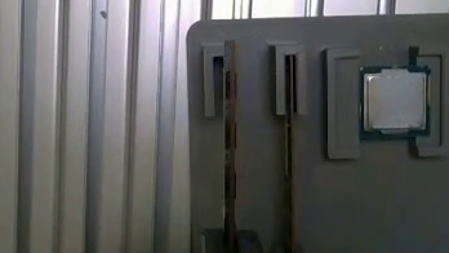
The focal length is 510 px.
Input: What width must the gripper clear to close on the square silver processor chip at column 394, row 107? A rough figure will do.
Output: Best guess: 3 centimetres.
